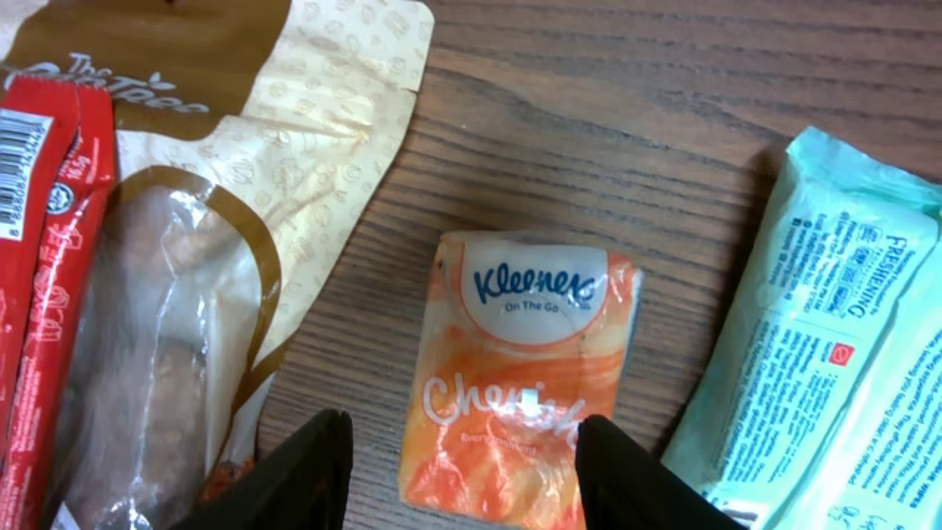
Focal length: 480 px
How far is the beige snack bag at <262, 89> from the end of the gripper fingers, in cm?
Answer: 10.7 cm
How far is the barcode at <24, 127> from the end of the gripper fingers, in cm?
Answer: 13.4 cm
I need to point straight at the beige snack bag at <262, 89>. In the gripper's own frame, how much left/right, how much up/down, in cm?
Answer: left: 5.7 cm, up: 6.0 cm
